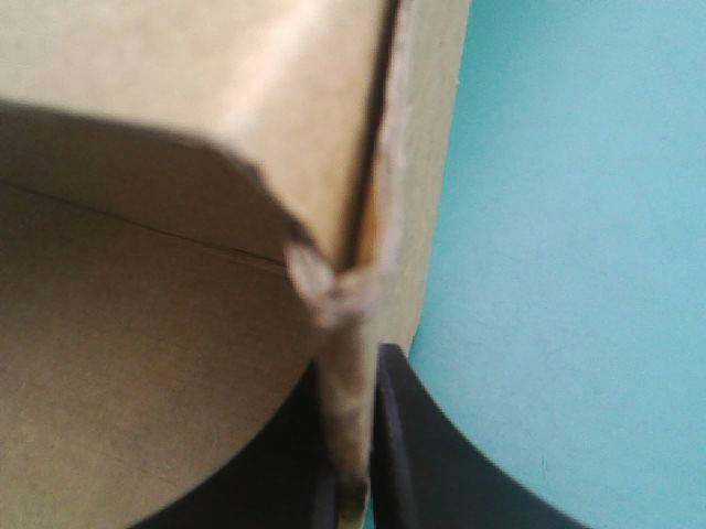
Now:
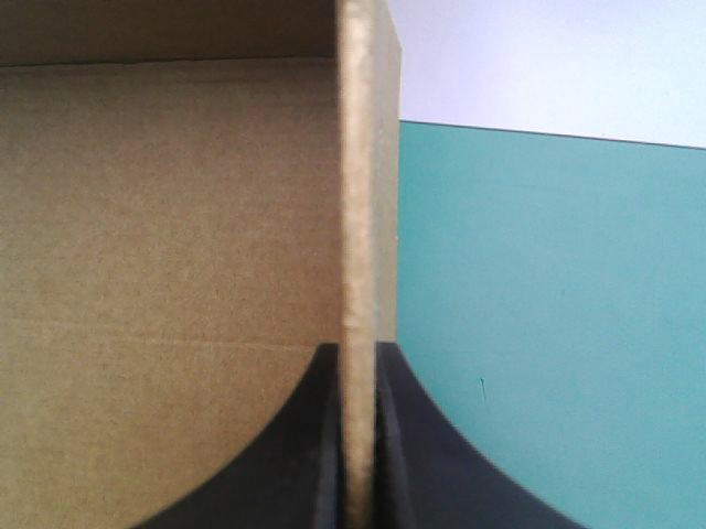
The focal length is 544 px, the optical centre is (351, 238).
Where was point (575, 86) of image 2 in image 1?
out of view
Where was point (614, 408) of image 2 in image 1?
out of view
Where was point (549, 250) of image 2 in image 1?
out of view
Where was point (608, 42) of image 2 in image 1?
out of view
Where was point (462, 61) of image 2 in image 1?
out of view
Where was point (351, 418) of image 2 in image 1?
moved
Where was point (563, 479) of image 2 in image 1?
out of view
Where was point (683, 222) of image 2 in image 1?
out of view
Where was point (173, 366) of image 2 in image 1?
out of view
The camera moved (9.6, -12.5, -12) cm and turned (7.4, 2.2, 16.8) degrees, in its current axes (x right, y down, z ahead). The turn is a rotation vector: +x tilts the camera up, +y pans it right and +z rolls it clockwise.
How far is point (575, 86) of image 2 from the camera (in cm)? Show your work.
Same point in image 1: out of view, so can't triangulate
Depth ≈ 45.7 cm
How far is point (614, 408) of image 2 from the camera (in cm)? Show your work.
Same point in image 1: out of view, so can't triangulate
Depth ≈ 35.2 cm
